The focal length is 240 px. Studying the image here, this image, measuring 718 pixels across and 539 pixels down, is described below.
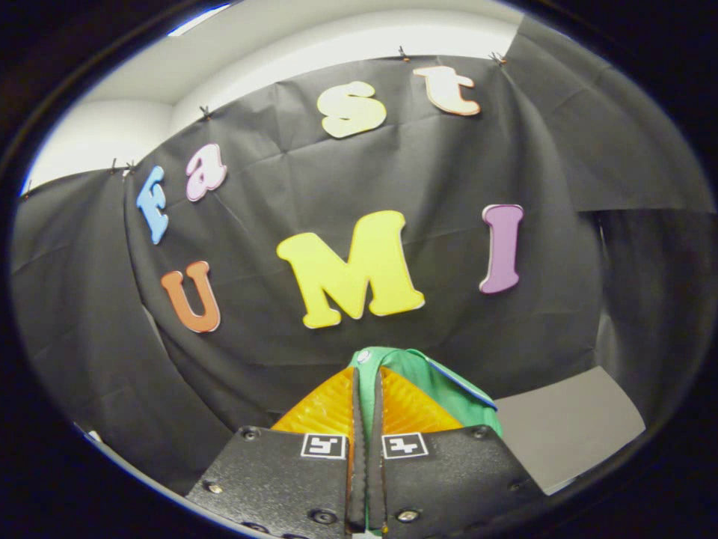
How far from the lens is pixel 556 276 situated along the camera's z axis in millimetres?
547

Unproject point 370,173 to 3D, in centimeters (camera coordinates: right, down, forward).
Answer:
(2.9, -29.6, 60.1)

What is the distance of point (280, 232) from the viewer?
666mm

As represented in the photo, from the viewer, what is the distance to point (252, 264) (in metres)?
0.701

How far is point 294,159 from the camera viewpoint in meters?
0.619

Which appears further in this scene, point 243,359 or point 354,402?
point 243,359

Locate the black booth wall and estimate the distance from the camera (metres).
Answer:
(407, 173), 0.586 metres

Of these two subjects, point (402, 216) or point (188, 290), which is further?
point (188, 290)

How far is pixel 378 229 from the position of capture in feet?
2.055

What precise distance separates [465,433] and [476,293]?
644 millimetres

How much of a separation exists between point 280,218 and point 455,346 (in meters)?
0.689

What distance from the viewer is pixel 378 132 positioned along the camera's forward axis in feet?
1.876

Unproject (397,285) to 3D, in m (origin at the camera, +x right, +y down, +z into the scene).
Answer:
(0.104, 0.050, 0.650)

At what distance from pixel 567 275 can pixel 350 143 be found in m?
0.788

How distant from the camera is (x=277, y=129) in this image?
23.88 inches

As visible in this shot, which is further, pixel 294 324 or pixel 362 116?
pixel 294 324

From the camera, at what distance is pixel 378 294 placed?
2.172 feet

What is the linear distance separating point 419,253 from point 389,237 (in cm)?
9.4

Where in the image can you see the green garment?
(442, 385)
